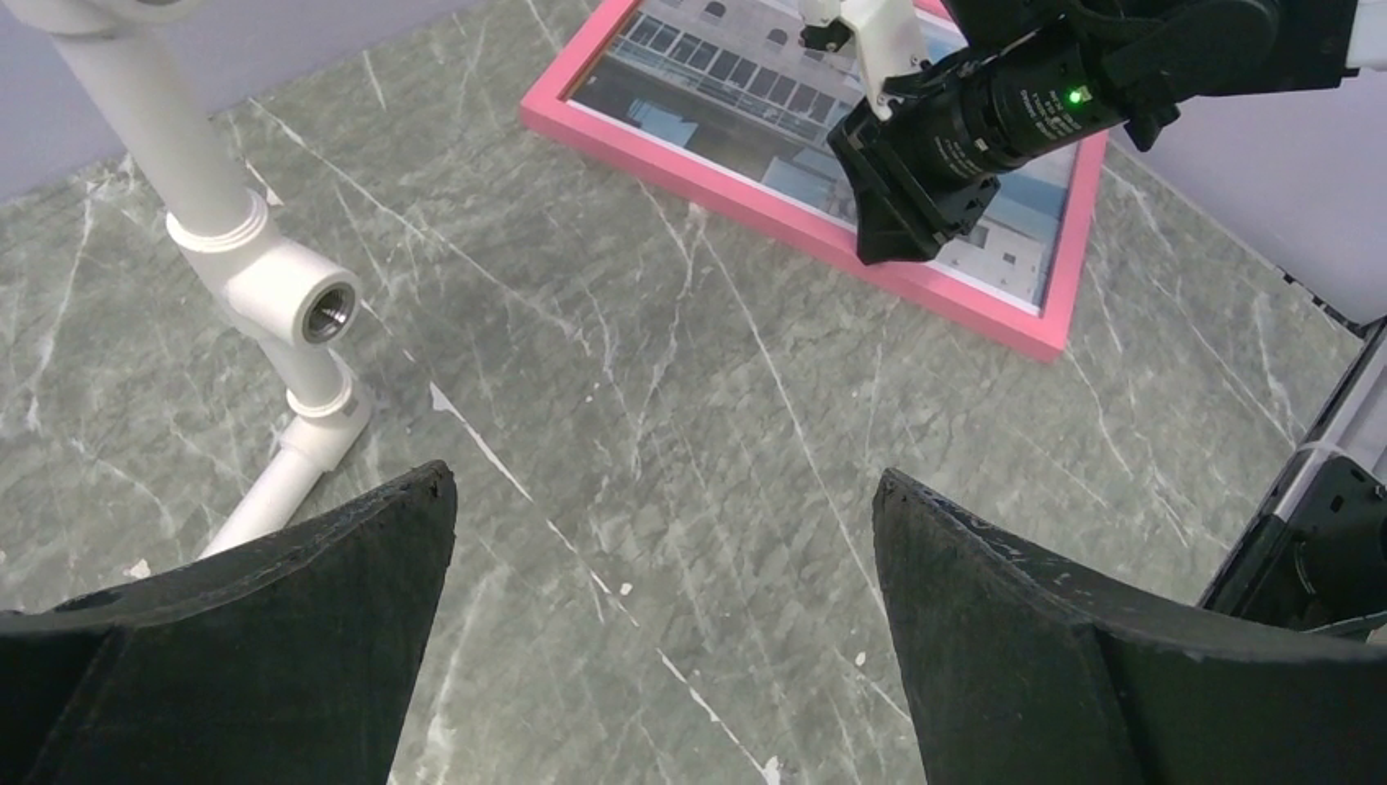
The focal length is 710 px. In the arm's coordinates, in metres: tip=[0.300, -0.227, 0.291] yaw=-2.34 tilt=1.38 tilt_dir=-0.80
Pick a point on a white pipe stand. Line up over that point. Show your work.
White pipe stand: pixel (282, 290)
Spot straight below the gripper: (606, 661)
Offset right in the picture ≈ -0.137 m
Offset up in the picture ≈ 0.105 m
Picture right, in the arm's axes = (cos(yaw), sin(yaw)) = (cos(-2.34), sin(-2.34)) = (-0.696, -0.718)
Picture up, in the arm's axes = (-sin(yaw), cos(yaw)) = (0.718, -0.696)
Move = offset right × picture right + offset up × picture up = -0.137 × (-0.696, -0.718) + 0.105 × (0.718, -0.696) = (0.171, 0.025) m
Target = tip + move = (0.300, -0.227) + (0.171, 0.025) = (0.471, -0.202) m
Length of the move = √(0.171² + 0.025²) = 0.173 m
Already lined up (within 0.02 m)? 0.173 ≥ 0.02, so no
